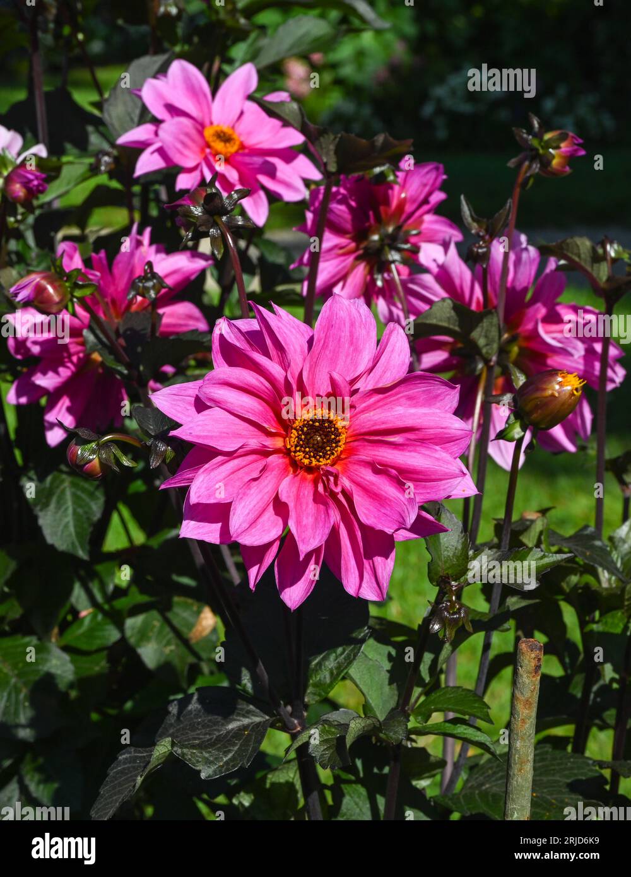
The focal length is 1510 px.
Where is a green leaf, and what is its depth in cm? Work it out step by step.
Position in the image: (547, 787)
Endpoints: (436, 799), (603, 776)
Size in the image = sqrt((603 - 436)^2 + (799 - 776)^2) = 169 px
Real size: about 10.7 cm
Depth = focal length * real size / size in the image = 1510 * 10.7 / 169 = 95.6 cm
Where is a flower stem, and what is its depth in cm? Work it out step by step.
Position in the image: (491, 607)
Endpoints: (449, 794), (523, 436)
Size in the image = sqrt((523 - 449)^2 + (794 - 436)^2) = 366 px
Real size: about 22.4 cm
Depth = focal length * real size / size in the image = 1510 * 22.4 / 366 = 92.4 cm
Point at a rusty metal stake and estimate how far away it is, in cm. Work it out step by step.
Position in the image: (523, 729)
Endpoints: (516, 818), (530, 640)
Size in the image = sqrt((530 - 516)^2 + (818 - 640)^2) = 179 px
Real size: about 9.9 cm
Depth = focal length * real size / size in the image = 1510 * 9.9 / 179 = 83.5 cm
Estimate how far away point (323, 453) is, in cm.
82.8
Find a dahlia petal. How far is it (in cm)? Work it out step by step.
Position in the image: (223, 431)
Endpoints: (174, 429), (272, 436)
Size in the image = sqrt((272 - 174)^2 + (436 - 429)^2) = 98 px
Real size: about 5.2 cm
Depth = focal length * real size / size in the image = 1510 * 5.2 / 98 = 80.1 cm
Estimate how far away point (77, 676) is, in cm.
112.9
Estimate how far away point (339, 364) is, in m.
0.83
